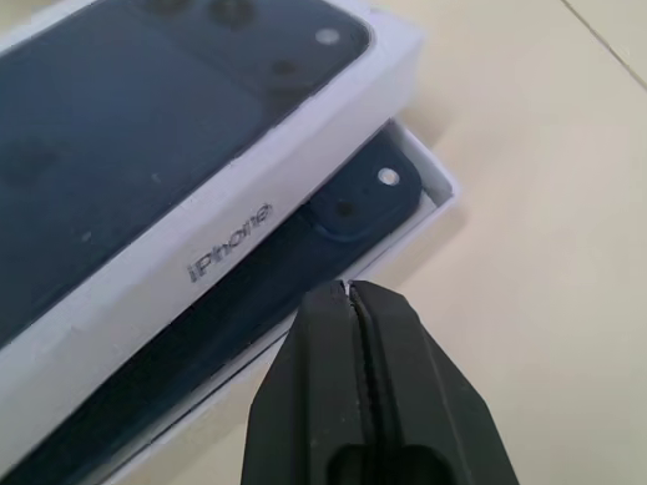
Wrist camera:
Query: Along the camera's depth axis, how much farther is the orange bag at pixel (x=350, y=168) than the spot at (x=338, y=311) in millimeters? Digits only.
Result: Not found.
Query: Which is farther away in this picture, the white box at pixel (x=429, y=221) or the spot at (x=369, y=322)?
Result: white box at pixel (x=429, y=221)
